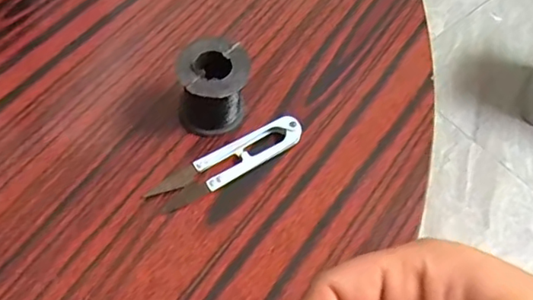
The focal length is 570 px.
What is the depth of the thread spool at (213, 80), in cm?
35.0
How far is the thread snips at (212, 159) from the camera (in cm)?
34.5
